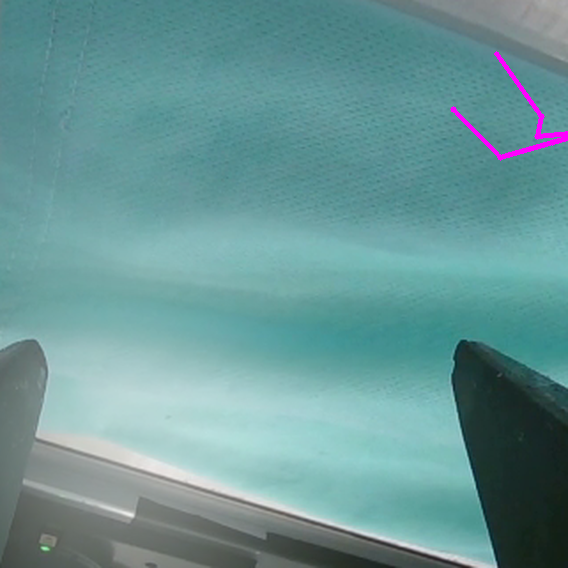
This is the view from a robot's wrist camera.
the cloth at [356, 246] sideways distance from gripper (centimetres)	right: 3
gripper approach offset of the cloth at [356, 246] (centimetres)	4
